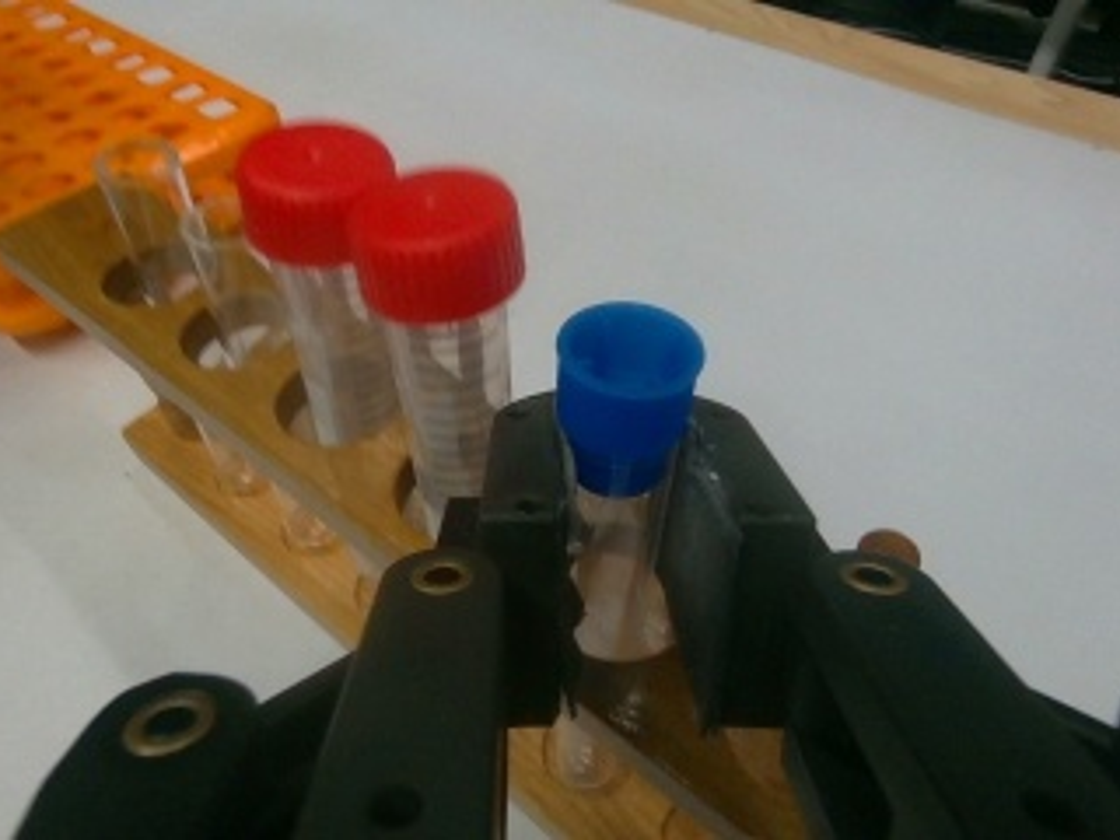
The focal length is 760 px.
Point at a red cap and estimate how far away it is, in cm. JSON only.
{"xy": [432, 225], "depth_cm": 8.8}
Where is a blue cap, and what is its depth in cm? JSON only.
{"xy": [628, 348], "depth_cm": 7.7}
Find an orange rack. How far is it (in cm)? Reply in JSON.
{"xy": [47, 85], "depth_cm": 30.5}
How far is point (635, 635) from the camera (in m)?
0.091
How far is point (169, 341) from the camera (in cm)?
14.6
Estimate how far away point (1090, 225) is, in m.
0.295
